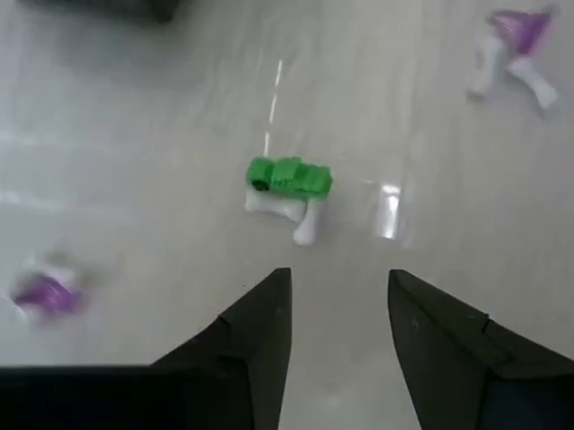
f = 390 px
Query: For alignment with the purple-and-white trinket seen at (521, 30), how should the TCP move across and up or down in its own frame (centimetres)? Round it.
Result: Shift 8cm right and 7cm up.
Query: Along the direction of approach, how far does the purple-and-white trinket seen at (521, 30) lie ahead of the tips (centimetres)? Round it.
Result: I'd say 8cm.
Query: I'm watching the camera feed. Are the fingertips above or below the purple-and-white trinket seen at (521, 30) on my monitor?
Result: The fingertips appear below the purple-and-white trinket seen at (521, 30) in the 2D image.
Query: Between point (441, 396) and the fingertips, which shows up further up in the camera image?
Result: The fingertips are further up in the camera image.
